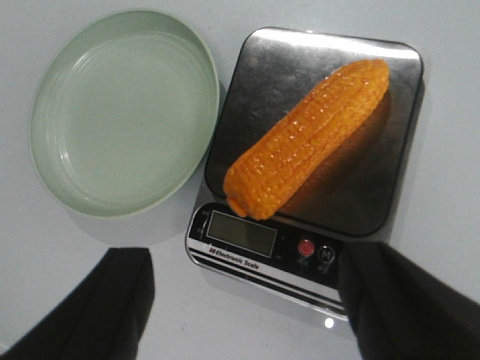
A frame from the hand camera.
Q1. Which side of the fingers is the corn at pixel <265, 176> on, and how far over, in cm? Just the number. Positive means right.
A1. +1.4

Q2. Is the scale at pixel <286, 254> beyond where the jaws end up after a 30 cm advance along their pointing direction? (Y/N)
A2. N

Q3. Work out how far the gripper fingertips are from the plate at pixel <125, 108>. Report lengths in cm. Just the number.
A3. 28.5

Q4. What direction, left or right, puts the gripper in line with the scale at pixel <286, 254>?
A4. right

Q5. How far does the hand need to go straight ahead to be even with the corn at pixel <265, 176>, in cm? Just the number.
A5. 12.1

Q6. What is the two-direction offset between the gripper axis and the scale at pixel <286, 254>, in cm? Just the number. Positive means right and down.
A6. (+3.2, +8.2)

